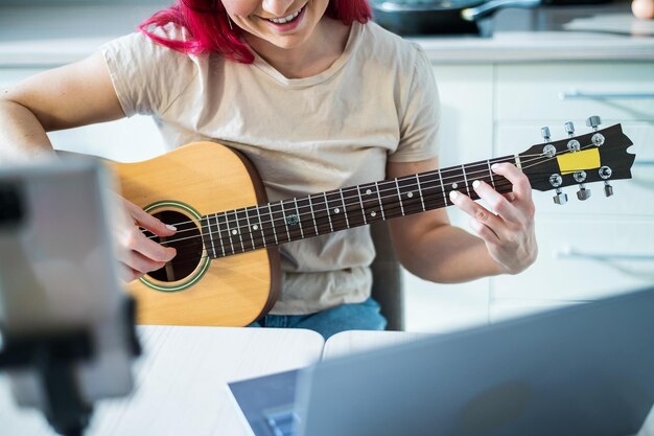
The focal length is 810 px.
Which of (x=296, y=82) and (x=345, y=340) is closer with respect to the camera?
(x=345, y=340)

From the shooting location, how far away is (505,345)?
56cm

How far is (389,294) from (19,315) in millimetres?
1014

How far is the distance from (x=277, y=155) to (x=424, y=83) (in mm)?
262

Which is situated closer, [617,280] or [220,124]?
[220,124]

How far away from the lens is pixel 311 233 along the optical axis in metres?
1.21

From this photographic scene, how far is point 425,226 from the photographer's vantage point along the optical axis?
1.34 meters

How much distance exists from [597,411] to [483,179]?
1.65 feet

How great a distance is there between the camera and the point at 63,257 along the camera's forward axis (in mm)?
394

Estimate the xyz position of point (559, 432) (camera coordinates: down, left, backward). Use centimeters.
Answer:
(17, -19, -65)

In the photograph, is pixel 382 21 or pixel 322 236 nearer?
pixel 322 236

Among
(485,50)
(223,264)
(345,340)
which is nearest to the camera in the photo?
(345,340)

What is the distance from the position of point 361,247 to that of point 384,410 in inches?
29.5

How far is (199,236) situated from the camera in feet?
4.02

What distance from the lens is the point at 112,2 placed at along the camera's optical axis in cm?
234

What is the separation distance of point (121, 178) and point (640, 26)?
1.27 m

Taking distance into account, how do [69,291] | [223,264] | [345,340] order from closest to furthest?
[69,291]
[345,340]
[223,264]

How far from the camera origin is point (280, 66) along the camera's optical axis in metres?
1.27

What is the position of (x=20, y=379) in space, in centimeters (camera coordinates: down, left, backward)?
(9, 16, -43)

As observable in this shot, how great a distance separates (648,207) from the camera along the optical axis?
184 centimetres

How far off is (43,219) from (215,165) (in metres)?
0.86

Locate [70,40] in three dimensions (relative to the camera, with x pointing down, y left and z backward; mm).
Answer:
(-428, 617, -1947)

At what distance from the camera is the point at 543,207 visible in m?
1.85
